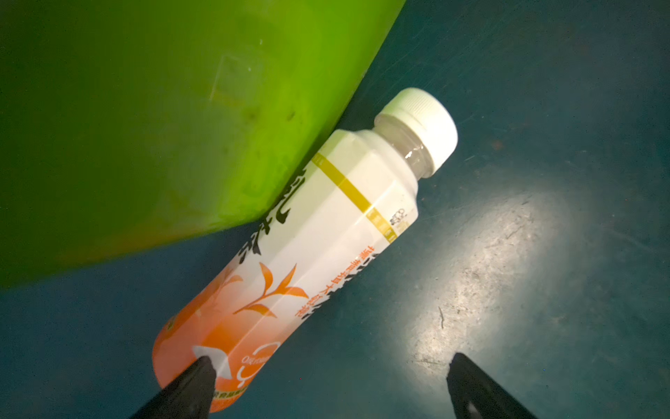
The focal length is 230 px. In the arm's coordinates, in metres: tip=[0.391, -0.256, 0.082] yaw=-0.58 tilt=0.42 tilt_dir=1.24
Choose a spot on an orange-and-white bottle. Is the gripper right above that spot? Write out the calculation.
Orange-and-white bottle: pixel (345, 208)
Where the gripper would land: (339, 299)
Gap right in the image ≈ 0.007 m
Gap up in the image ≈ 0.057 m
Image right, in the arm's axes = (cos(yaw), sin(yaw)) = (cos(-0.58), sin(-0.58)) = (0.836, -0.548)
Image up, in the arm's axes = (-sin(yaw), cos(yaw)) = (0.548, 0.836)
Move = gap right * image right + gap up * image up = 0.007 * (0.836, -0.548) + 0.057 * (0.548, 0.836) = (0.037, 0.044) m
Target = tip + move = (0.391, -0.256) + (0.037, 0.044) = (0.428, -0.212) m
Distance to move = sqrt(0.037^2 + 0.044^2) = 0.057 m
Lined up (within 0.02 m)? 0.057 >= 0.02, so no
